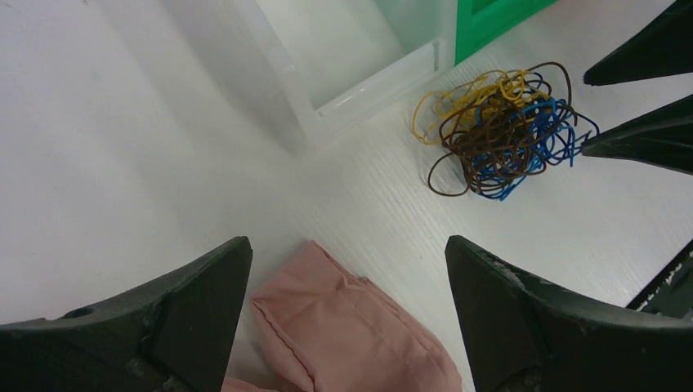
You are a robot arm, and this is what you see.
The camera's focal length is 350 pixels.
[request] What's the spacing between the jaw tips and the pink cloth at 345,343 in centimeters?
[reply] approx. 13.2 cm
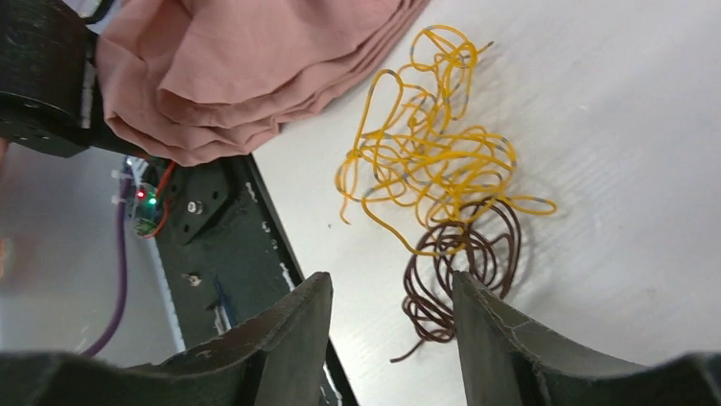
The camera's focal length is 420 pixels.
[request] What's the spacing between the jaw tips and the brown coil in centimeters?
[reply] approx. 6.1 cm
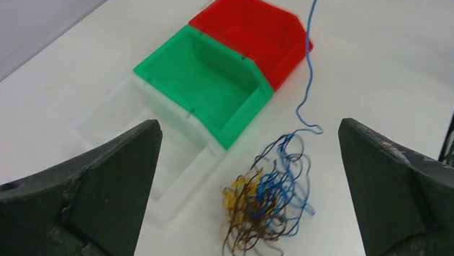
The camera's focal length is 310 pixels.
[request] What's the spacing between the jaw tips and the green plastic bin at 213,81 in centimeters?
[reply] approx. 39.8 cm
